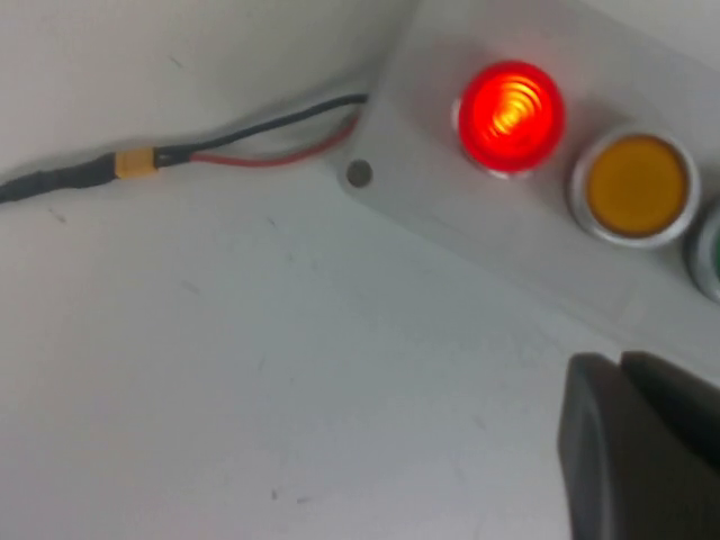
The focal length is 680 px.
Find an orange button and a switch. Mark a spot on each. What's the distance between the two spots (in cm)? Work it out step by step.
Orange button: at (637, 186), depth ≈ 18.4 cm
Switch: at (513, 116), depth ≈ 17.9 cm
Gap in the image plane ≈ 3.8 cm
Depth gap = 18.4 - 17.9 = 0.5 cm
Straight-line distance = sqrt(gap in the image plane^2 + depth gap^2) = sqrt(3.8^2 + 0.5^2) = 3.8 cm
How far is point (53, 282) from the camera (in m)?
0.287
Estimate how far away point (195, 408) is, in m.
0.282
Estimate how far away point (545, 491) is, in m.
0.263
